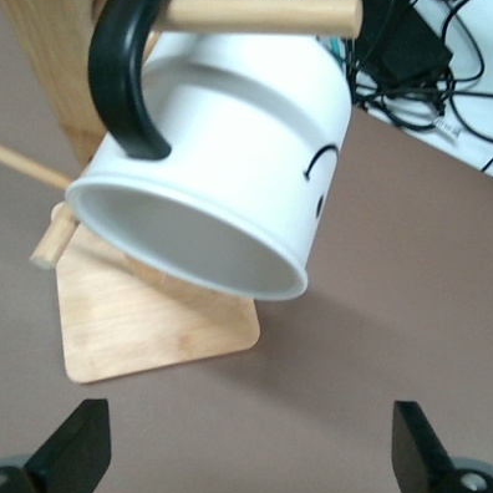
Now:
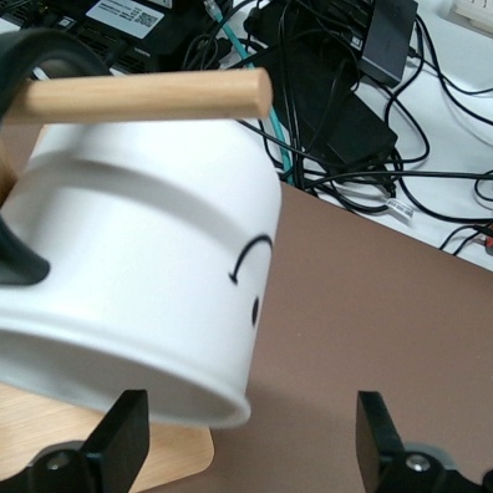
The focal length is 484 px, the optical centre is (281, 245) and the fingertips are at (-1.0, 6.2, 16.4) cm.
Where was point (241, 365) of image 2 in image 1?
[305, 246]
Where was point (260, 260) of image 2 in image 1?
[328, 164]
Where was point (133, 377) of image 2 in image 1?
[222, 244]
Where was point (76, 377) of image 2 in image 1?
[172, 244]
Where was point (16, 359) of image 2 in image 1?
[131, 222]
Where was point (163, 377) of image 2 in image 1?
[247, 244]
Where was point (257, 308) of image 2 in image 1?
[321, 204]
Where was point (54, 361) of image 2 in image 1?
[161, 225]
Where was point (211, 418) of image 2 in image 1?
[273, 290]
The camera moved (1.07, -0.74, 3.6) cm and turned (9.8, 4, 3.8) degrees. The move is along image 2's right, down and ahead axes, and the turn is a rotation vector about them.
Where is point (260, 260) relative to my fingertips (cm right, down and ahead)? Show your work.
Same point in image 1: (328, 164)
Lens distortion: small
Without the rotation = (328, 164) rotated by (-9.8, -4, -3.8) degrees = (291, 246)
Disparity in x = 291 − 260 = 31 px
Pixels from centre = 291 − 281 = 10 px
Depth = (focal length × move right − pixels from centre × move ahead) ÷ disparity = (484 × 1.07 − 10 × 3.6) ÷ 31 = (517.88 − 36) ÷ 31 = 481.88 ÷ 31 = 15.5 cm
Right of the camera = (x − centre x) × depth ÷ focal length = (260 − 281) × 15.5 ÷ 484 = -0.7 cm
Down from the camera = (y − centre y) × depth ÷ focal length = (260 − 245) × 15.5 ÷ 484 = 0.5 cm
Offset = (right, down, depth) − fingertips = (-0.7, 0.5, 15.5) − (-1.0, 6.2, 16.4) = (0.3, -5.7, -0.9) cm
Between the fingers? no
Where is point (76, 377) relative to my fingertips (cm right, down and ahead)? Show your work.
Same point in image 1: (172, 244)
Lens distortion: small
Without the rotation = (172, 244) rotated by (-9.8, -4, -3.8) degrees = (137, 337)
Disparity in x = 137 − 76 = 61 px
Pixels from centre = 137 − 281 = -144 px
Depth = (focal length × move right − pixels from centre × move ahead) ÷ disparity = (484 × 1.07 − (-144) × 3.6) ÷ 61 = (517.88 − (-518.4)) ÷ 61 = 1036.28 ÷ 61 = 17.0 cm
Right of the camera = (x − centre x) × depth ÷ focal length = (76 − 281) × 17.0 ÷ 484 = -7.2 cm
Down from the camera = (y − centre y) × depth ÷ focal length = (377 − 245) × 17.0 ÷ 484 = 4.6 cm
Offset = (right, down, depth) − fingertips = (-7.2, 4.6, 17.0) − (-1.0, 6.2, 16.4) = (-6.2, -1.6, 0.6) cm
Between the fingers? no
